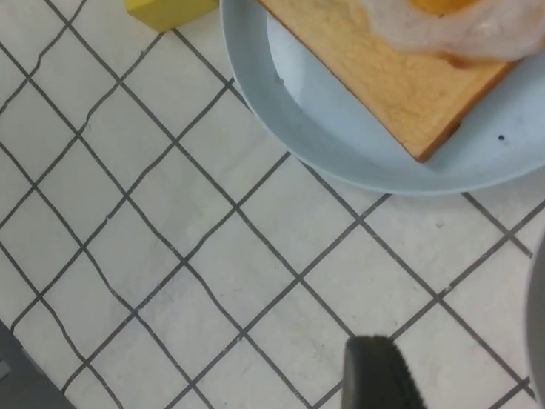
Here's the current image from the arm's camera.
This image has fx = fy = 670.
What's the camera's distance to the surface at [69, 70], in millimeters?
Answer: 374 mm
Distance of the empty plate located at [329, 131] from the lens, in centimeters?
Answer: 32.3 cm
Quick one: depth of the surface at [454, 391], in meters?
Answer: 0.300 m
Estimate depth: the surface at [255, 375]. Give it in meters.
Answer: 0.328 m
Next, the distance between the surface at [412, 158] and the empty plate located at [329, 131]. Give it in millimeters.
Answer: 41 mm
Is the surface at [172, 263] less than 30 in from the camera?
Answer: yes
